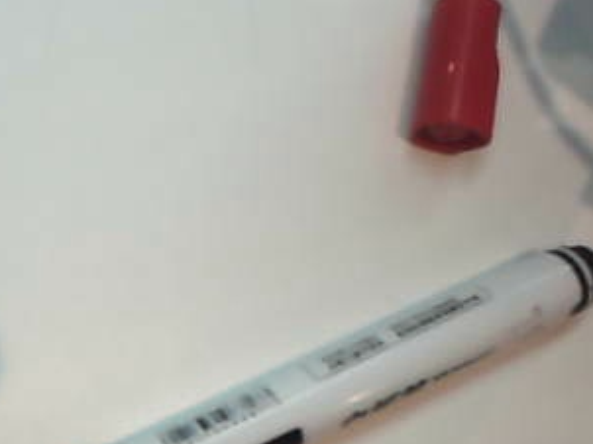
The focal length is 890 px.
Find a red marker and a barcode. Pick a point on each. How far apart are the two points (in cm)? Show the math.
Red marker: at (456, 107), depth ≈ 18.7 cm
Barcode: at (246, 405), depth ≈ 17.0 cm
Difference across the image ≈ 7.6 cm
Depth difference = 18.7 - 17.0 = 1.7 cm
Distance = √(difference across the image² + depth difference²) = √(7.6² + 1.7²) = 7.8 cm
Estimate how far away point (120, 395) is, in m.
0.172
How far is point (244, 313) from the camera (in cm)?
18.2
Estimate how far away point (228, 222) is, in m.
0.183
